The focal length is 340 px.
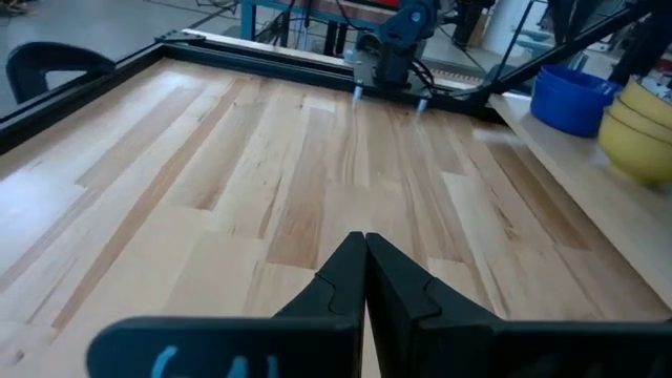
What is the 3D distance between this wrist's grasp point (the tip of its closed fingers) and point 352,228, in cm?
18.0

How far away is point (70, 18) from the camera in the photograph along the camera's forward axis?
3023mm

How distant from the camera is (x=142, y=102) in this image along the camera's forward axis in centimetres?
39.9

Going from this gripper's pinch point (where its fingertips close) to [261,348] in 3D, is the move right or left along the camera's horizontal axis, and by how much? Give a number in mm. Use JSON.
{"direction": "left", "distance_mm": 18}

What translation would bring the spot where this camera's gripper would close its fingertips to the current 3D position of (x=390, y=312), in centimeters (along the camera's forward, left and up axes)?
(-3.4, -0.1, -0.7)

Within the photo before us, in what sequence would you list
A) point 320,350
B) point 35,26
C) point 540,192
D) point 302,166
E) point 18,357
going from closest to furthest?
point 320,350 → point 18,357 → point 302,166 → point 540,192 → point 35,26

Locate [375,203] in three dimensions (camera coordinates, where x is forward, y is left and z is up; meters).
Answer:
(0.325, -0.035, -0.010)

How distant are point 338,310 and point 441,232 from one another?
26.5 cm

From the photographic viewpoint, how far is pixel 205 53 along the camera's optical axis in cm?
53.1

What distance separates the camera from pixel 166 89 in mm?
437

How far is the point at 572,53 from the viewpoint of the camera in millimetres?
497

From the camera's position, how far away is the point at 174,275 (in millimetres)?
221

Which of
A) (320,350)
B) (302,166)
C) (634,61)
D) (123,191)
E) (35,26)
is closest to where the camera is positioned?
(320,350)

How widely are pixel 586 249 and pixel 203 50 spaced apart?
1.876 ft

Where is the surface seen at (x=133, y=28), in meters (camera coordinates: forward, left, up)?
(3.054, 1.853, 1.486)

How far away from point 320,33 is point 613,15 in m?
2.535

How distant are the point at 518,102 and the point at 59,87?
0.595 metres

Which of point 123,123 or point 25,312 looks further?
point 123,123

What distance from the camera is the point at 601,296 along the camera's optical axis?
277 mm

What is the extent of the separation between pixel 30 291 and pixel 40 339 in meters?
0.036

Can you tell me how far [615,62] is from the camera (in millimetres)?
530

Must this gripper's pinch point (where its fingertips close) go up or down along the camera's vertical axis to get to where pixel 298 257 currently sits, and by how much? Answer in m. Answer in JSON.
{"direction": "down", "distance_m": 0.029}

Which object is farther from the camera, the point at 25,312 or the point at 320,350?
the point at 25,312

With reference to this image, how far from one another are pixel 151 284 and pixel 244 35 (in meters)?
1.534

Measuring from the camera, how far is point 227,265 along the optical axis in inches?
9.26

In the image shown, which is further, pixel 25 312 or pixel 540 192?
pixel 540 192

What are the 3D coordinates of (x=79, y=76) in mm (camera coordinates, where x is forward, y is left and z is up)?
(388, 299, 135)
